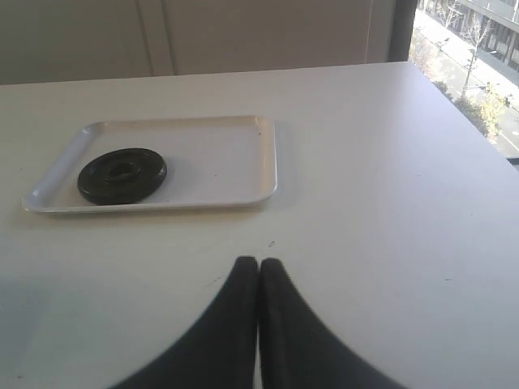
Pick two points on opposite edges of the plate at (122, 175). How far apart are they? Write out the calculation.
Actual size ≈ 9.2 cm
Edges: (77, 180), (167, 173)
Apparent size = √((167 − 77)² + (180 − 173)²) = 90 px
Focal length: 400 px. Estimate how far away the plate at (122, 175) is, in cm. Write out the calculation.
Depth = focal length × actual size / apparent size = 400 × 9.2 / 90 = 40.9 cm
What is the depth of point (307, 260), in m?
0.330
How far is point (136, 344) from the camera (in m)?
0.279
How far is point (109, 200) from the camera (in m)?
0.402
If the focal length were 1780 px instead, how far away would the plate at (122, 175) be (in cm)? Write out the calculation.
Depth = focal length × actual size / apparent size = 1780 × 9.2 / 90 = 182.0 cm
